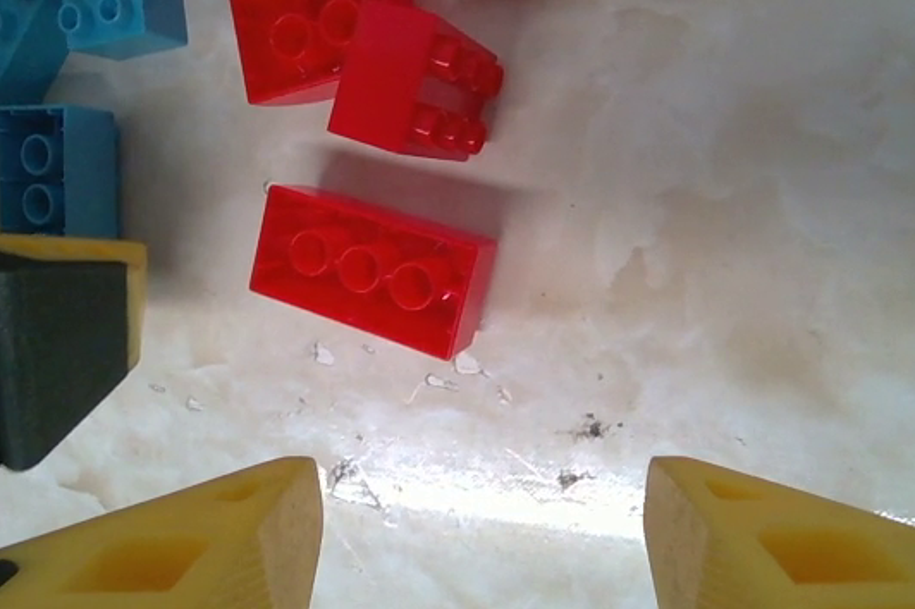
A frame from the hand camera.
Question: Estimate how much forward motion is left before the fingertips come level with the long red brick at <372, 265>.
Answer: 9.5 centimeters

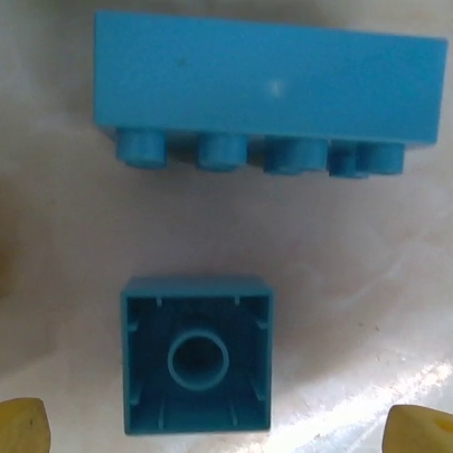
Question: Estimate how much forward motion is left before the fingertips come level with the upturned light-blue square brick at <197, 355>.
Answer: 1.3 centimeters

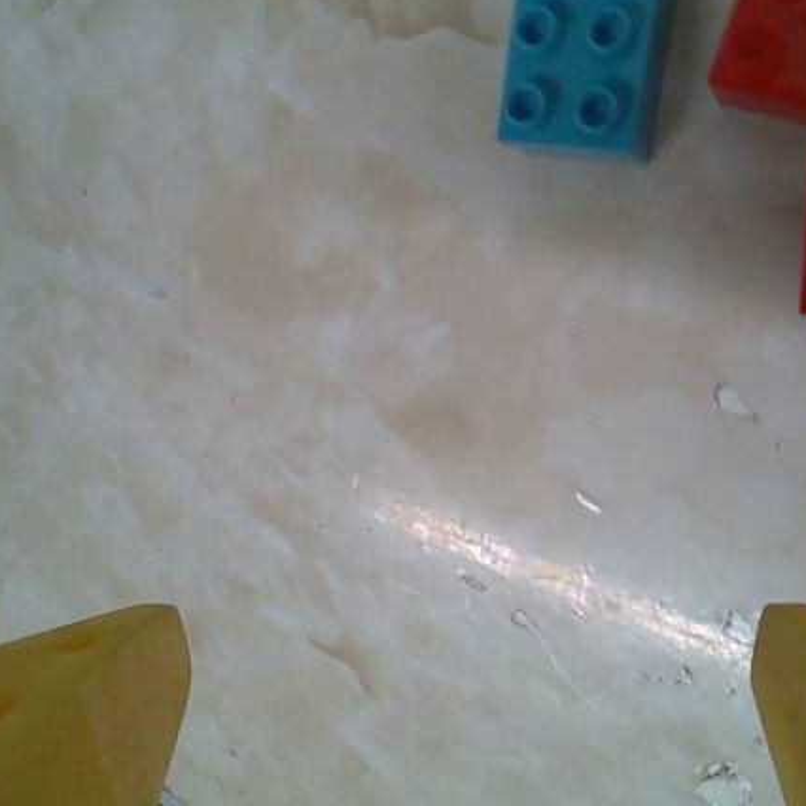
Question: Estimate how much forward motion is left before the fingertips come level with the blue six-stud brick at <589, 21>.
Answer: 10.0 centimeters

